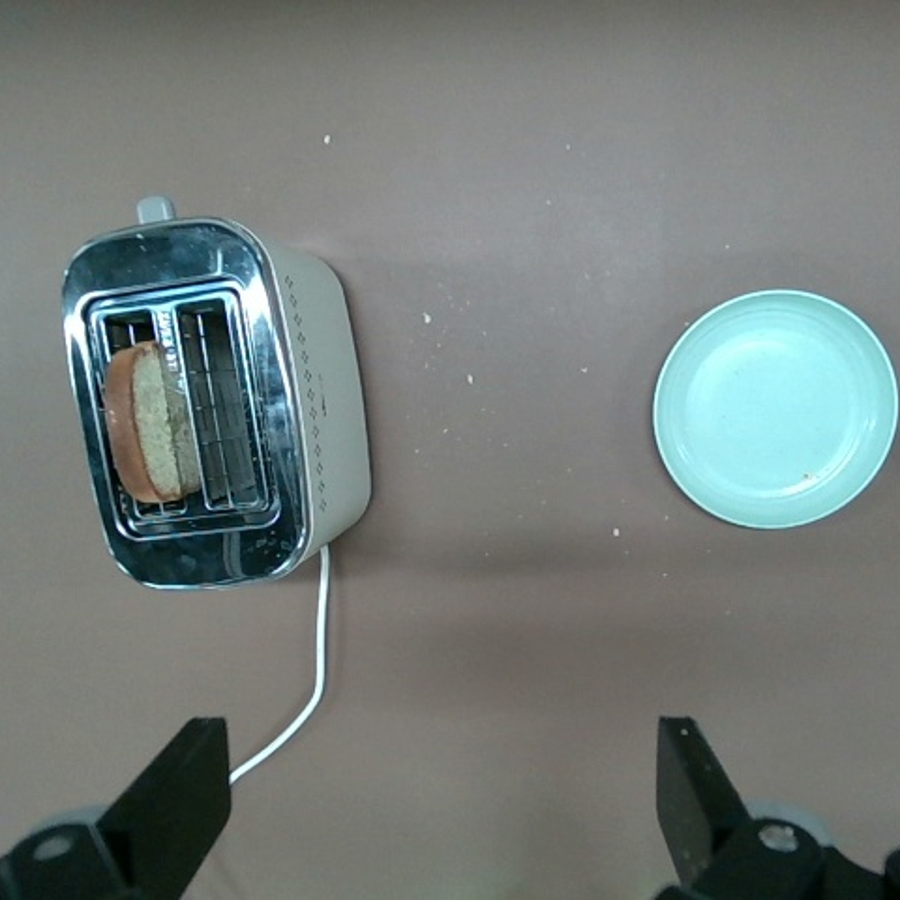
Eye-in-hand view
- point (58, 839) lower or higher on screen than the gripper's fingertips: Lower.
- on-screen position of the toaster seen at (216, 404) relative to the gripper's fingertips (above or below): Above.
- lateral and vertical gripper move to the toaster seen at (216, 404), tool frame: Left 7.1 in, then up 2.8 in.
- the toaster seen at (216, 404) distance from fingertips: 15.4 in.
